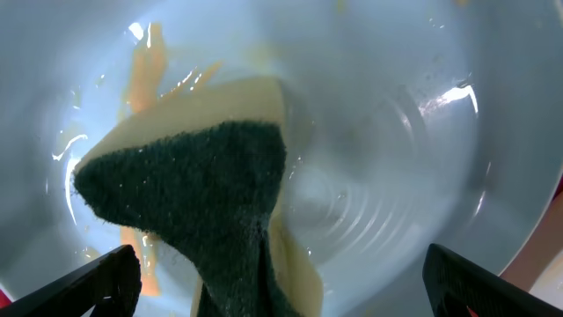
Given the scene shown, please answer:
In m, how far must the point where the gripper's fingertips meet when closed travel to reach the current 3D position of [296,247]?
0.02

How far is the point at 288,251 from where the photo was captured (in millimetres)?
111

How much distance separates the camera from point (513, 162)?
110mm

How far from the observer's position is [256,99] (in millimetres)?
82

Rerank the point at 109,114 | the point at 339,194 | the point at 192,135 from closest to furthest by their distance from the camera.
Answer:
the point at 192,135, the point at 109,114, the point at 339,194

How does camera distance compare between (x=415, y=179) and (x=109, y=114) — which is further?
(x=415, y=179)

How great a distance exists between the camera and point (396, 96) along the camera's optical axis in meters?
0.10

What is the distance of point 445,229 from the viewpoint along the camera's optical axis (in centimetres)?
12.7

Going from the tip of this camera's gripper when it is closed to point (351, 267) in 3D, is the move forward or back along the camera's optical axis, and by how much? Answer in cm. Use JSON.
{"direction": "forward", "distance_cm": 3.6}

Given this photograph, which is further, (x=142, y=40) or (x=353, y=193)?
(x=353, y=193)

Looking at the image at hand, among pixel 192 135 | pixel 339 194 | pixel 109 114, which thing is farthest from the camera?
pixel 339 194

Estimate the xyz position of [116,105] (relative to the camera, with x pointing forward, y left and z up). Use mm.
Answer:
(86, 50, 16)

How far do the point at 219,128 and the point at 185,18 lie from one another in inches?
1.44

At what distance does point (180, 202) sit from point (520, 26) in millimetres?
118

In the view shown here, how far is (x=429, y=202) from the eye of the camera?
12.2cm

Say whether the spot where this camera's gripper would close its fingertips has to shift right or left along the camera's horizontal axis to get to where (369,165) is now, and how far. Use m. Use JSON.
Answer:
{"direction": "right", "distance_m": 0.034}

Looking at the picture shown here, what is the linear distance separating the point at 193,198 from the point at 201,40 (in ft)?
0.15

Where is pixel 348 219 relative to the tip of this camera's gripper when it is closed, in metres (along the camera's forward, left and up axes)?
(0.024, -0.029, 0.009)

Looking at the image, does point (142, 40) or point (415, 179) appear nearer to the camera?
point (142, 40)

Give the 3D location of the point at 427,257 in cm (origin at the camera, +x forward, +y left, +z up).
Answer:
(9.4, -4.8, -3.2)

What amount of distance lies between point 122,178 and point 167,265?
2.59 inches

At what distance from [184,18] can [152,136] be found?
3.6 cm

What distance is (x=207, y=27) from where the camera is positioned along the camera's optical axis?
8.0 centimetres

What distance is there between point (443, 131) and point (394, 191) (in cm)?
2.9

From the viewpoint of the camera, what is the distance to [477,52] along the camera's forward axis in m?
0.10

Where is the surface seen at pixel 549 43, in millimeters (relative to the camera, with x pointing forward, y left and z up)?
(94, -88, 38)

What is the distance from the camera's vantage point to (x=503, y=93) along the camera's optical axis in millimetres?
102
